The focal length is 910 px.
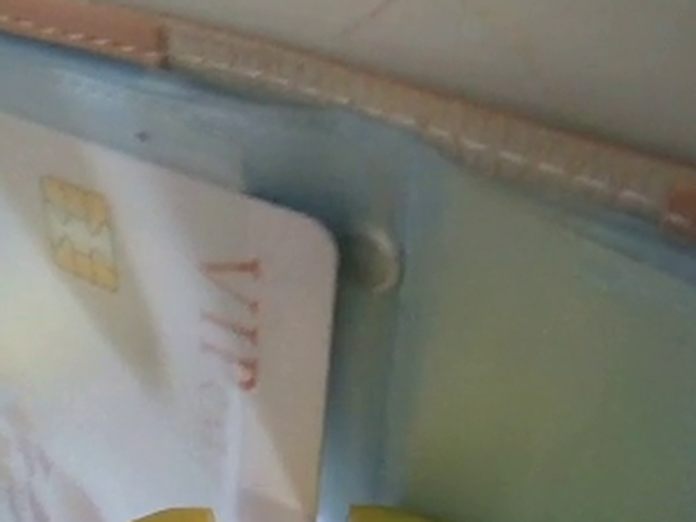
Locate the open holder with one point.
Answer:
[692, 216]

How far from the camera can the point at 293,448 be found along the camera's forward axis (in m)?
0.09

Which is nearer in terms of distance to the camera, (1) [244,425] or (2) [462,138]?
(2) [462,138]

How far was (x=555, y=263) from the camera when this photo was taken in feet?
0.23

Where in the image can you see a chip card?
(147,344)

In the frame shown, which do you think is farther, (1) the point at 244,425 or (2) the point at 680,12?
(1) the point at 244,425

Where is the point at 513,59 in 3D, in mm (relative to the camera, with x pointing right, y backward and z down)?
(12, -66, -15)

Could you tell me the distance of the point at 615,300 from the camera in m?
0.07

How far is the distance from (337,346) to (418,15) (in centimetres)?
3.1

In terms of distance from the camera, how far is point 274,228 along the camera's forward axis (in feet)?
0.26

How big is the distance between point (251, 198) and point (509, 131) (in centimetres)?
2.3

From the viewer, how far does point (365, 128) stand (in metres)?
0.07

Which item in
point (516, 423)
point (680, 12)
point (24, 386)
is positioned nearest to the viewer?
point (680, 12)

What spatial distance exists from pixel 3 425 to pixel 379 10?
0.260 feet

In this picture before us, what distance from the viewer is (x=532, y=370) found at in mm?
76

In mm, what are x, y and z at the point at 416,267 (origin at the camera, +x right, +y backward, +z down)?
(6, -77, 1)

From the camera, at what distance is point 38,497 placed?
0.12m

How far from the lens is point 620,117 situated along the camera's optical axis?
6.5 centimetres
